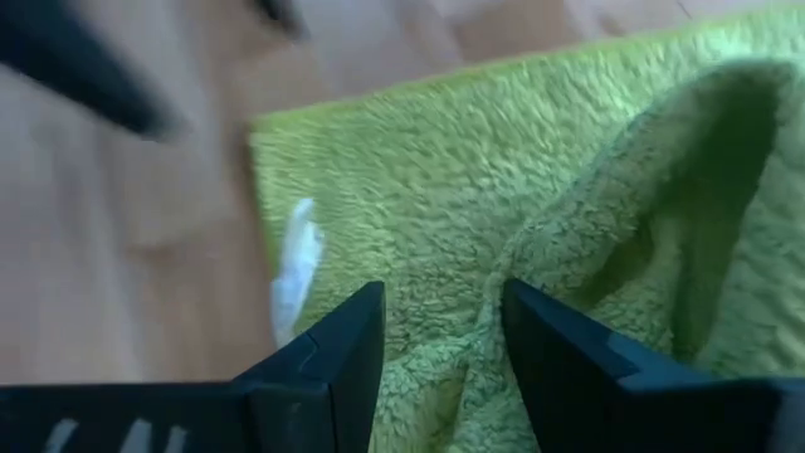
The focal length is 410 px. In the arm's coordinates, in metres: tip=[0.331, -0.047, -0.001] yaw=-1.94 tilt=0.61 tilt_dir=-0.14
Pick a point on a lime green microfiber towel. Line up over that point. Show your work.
Lime green microfiber towel: at (585, 170)
Where the gripper would land: (447, 299)
Offset right in the picture ≈ 0.040 m
Offset up in the picture ≈ 0.035 m
Picture right, in the arm's axes = (cos(yaw), sin(yaw)) = (cos(-1.94), sin(-1.94)) = (-0.361, -0.933)
Picture up, in the arm's axes = (-sin(yaw), cos(yaw)) = (0.933, -0.361)
Move = offset right · picture right + offset up · picture up = 0.040 · (-0.361, -0.933) + 0.035 · (0.933, -0.361) = (0.018, -0.050) m
New position = tip + move = (0.331, -0.047) + (0.018, -0.050) = (0.349, -0.097) m
Length of the move = √(0.018² + (-0.050)²) = 0.053 m
Lined up before moving (within 0.02 m)? 0.053 ≥ 0.02, so no
